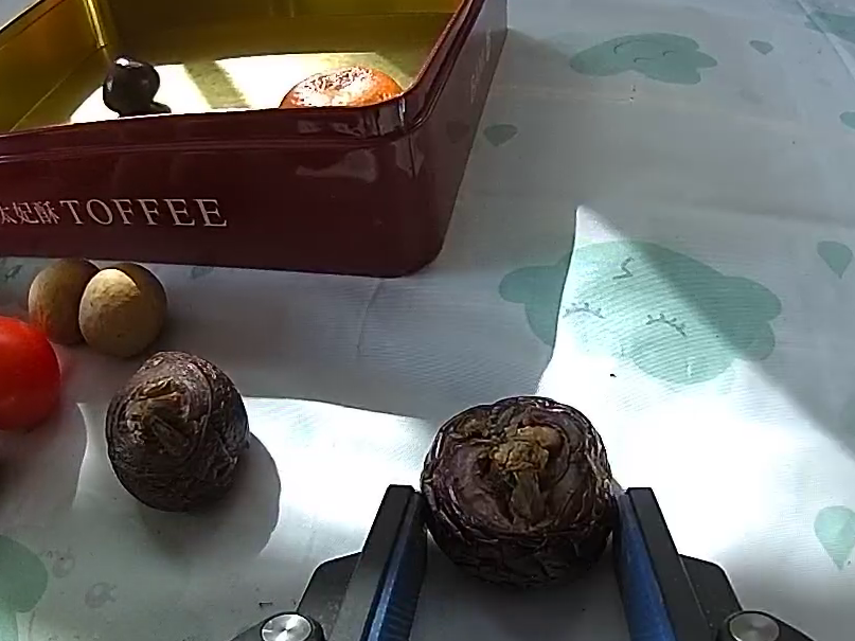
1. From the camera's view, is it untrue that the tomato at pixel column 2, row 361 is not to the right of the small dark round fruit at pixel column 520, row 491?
No.
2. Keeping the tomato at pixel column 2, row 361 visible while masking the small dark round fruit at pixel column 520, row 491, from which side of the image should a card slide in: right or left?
Right.
